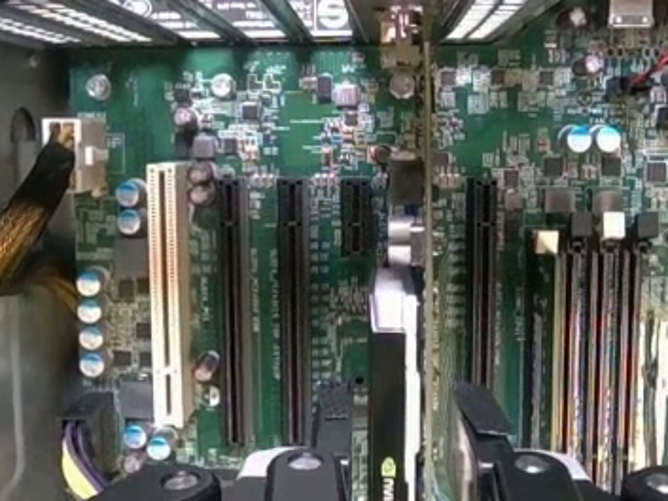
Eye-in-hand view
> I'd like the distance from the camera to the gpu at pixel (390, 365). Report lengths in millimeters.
around 174 mm
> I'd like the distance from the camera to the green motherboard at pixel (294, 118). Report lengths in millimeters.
around 241 mm
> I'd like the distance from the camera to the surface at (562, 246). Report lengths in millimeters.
around 230 mm
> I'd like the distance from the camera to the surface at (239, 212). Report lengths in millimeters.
around 242 mm
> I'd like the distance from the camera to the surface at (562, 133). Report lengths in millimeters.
around 235 mm
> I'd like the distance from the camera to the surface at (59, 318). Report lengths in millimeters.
around 256 mm
